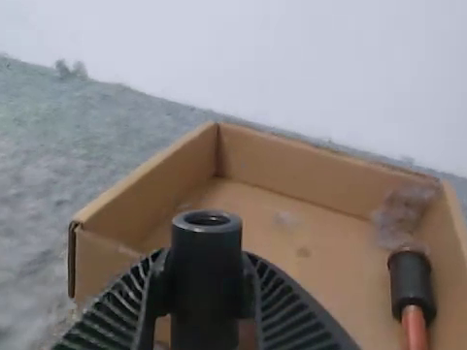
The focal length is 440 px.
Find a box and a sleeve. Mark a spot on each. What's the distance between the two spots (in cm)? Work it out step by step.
Box: at (331, 179), depth: about 31.4 cm
Sleeve: at (204, 310), depth: about 11.4 cm
Difference in the image plane: about 8.4 cm
Depth difference = 31.4 - 11.4 = 20.0 cm
Total distance = sqrt(difference in the image plane^2 + depth difference^2) = sqrt(8.4^2 + 20.0^2) = 21.7 cm
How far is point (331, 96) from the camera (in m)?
0.399
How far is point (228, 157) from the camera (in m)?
0.330
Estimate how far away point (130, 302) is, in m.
0.100
